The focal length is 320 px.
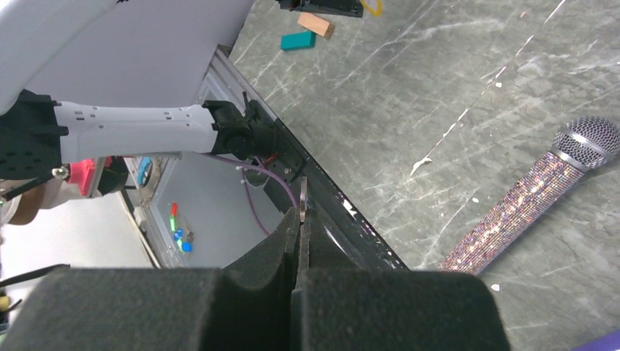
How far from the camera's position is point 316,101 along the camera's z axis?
1.845 ft

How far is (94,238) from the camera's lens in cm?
251.1

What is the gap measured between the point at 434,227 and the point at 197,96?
0.65 m

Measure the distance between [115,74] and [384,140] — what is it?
57.7cm

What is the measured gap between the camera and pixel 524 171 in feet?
1.19

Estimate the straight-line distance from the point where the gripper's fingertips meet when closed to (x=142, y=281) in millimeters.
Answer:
117

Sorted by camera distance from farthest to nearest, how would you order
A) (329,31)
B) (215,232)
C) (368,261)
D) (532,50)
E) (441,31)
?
(215,232) → (329,31) → (368,261) → (441,31) → (532,50)

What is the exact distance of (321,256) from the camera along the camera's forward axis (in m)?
0.09

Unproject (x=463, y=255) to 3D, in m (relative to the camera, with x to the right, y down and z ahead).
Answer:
(0.174, 0.096, 0.370)

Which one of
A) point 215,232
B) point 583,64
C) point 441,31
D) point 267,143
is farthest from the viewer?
point 215,232

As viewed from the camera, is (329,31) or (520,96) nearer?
(520,96)

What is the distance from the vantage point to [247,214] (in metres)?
0.67

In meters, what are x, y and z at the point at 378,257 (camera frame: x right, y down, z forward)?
(0.095, 0.127, 0.479)

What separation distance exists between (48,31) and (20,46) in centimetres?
2.7

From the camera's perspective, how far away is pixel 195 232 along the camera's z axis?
0.81 m

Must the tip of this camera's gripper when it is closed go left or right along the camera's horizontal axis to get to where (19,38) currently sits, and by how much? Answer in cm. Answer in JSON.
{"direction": "left", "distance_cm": 25.3}

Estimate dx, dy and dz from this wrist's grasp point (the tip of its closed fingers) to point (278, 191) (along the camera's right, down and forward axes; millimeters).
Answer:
(-65, 16, 465)

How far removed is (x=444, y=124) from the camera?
0.42 m

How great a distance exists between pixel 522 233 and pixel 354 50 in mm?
353

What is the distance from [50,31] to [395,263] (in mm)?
474

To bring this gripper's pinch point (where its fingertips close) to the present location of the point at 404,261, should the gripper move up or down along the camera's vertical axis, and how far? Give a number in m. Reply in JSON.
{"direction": "down", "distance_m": 0.107}

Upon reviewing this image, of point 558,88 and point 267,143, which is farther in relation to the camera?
point 267,143

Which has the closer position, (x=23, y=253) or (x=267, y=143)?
(x=267, y=143)

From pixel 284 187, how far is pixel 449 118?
0.31 meters

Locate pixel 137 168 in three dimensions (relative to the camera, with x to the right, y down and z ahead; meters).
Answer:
(-0.587, -0.018, 1.040)

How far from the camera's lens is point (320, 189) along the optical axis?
1.810 ft

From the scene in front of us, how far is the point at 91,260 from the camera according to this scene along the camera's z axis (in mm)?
2363
